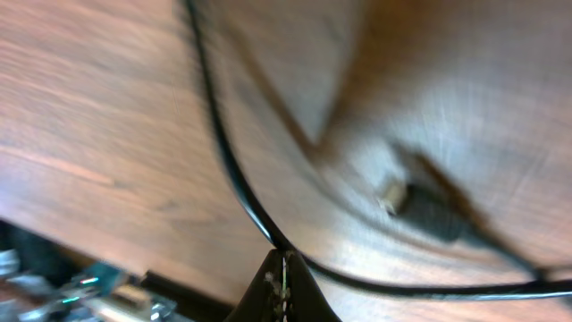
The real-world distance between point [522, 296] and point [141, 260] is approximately 32.3 cm.
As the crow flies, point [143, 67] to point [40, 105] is 8.5 cm.
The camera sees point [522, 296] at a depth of 10.8 cm.
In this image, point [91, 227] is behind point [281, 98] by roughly 20.2 cm.
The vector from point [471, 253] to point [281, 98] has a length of 8.6 cm.
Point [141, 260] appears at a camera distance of 31.0 cm.
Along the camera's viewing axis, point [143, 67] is 9.4 cm out.
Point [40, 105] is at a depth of 13.9 cm.
